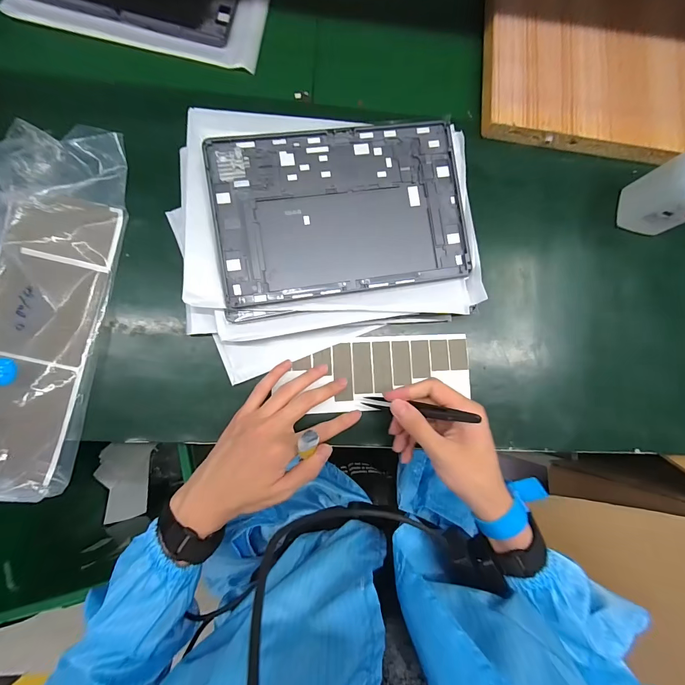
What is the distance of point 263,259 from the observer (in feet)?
1.127

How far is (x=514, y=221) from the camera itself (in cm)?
41.5

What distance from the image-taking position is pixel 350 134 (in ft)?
1.167

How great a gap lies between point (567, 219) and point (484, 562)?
399 millimetres

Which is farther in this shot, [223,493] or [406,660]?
[223,493]

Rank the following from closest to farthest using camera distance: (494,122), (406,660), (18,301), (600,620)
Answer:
(406,660)
(600,620)
(18,301)
(494,122)

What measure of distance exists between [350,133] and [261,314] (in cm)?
21.0

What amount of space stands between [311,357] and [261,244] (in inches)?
4.99

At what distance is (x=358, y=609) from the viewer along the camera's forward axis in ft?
0.852

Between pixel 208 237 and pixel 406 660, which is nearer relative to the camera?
pixel 406 660

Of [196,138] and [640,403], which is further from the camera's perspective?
[640,403]

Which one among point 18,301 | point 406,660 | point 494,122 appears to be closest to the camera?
point 406,660

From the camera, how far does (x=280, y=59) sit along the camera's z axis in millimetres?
406

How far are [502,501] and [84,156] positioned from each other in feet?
1.645

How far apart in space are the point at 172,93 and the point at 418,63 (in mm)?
292

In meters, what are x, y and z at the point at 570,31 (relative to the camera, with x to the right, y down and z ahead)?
(0.282, -0.384, 0.422)

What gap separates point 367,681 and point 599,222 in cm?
51.4

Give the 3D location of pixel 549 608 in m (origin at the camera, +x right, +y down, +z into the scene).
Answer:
(0.177, 0.227, 0.291)

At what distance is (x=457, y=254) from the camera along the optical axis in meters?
0.365

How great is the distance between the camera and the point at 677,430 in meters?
0.399

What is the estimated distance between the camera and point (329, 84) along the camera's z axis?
412mm

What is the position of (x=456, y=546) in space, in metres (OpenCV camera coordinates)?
(0.103, 0.185, 0.310)

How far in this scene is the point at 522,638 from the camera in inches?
9.14
